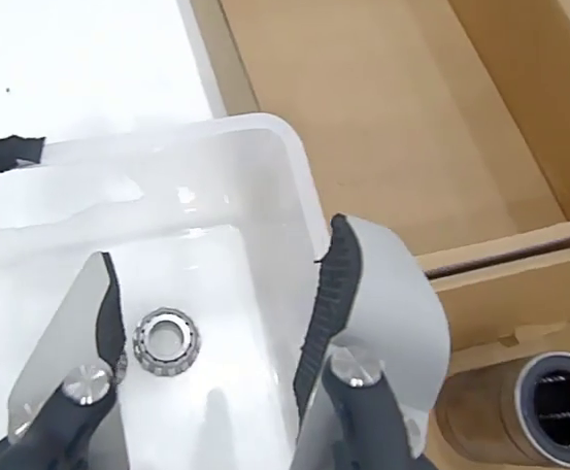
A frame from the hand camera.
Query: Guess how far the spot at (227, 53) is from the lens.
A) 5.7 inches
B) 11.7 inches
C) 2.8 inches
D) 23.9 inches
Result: B)
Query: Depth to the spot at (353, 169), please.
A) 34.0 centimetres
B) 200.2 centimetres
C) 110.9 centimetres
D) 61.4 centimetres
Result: A)
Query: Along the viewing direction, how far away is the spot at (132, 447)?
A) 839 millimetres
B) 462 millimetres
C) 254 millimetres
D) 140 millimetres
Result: C)
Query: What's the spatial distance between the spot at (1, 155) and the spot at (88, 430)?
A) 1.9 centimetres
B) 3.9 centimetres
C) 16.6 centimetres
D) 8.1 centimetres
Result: C)
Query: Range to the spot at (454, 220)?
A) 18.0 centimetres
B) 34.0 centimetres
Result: B)
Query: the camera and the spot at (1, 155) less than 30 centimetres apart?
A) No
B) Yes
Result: B)
